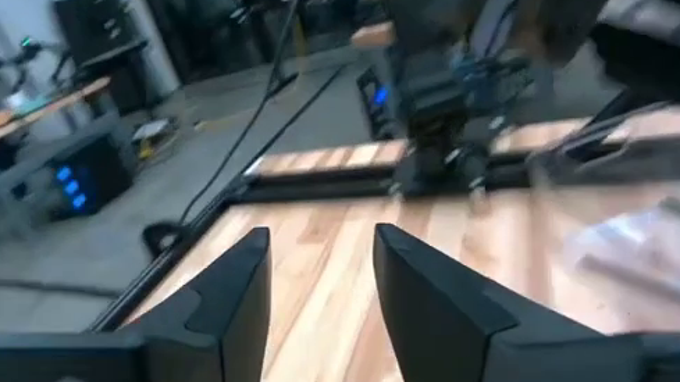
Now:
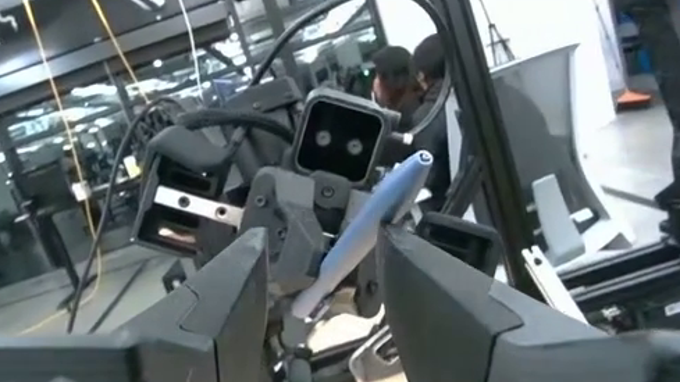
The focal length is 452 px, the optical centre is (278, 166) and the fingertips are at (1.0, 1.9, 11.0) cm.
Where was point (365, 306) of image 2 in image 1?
[561, 51]
